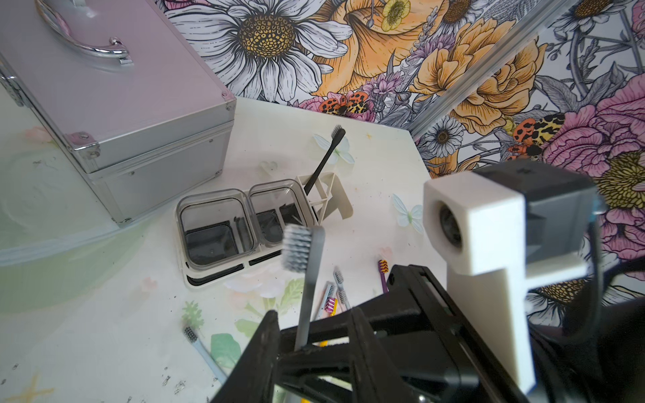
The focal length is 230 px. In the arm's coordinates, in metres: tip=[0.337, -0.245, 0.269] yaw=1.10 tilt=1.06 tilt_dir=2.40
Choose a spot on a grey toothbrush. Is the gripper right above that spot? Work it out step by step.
Grey toothbrush: pixel (303, 241)
Going straight down, the gripper lands at: (287, 326)
Error right in the image ≈ -0.011 m (as if seen from straight overhead; perspective puts the point's pixel right of the landing spot)
Error up in the image ≈ 0.029 m
Image right, in the arm's axes = (cos(yaw), sin(yaw)) = (cos(1.10), sin(1.10)) = (0.454, 0.891)
Image up, in the arm's axes = (-sin(yaw), cos(yaw)) = (-0.891, 0.454)
Move = error right * image right + error up * image up = -0.011 * (0.454, 0.891) + 0.029 * (-0.891, 0.454) = (-0.031, 0.003) m
Target = tip + move = (0.337, -0.245) + (-0.031, 0.003) = (0.306, -0.242) m
Distance to move = sqrt((-0.031)^2 + 0.003^2) = 0.031 m
Lined up (within 0.02 m)? 0.031 >= 0.02, so no
